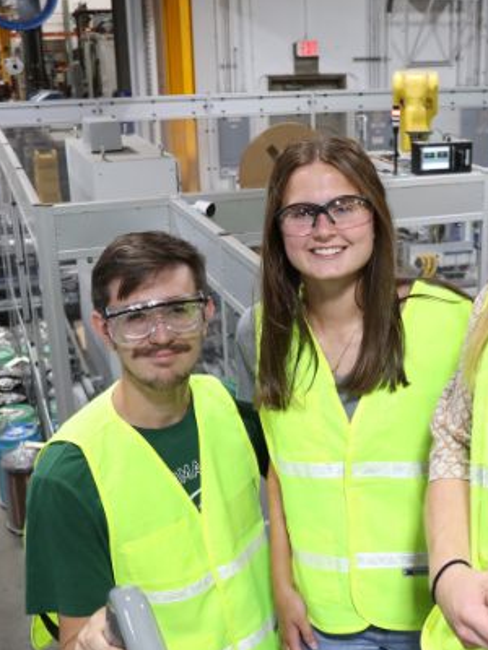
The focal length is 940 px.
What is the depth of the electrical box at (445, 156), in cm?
488.7
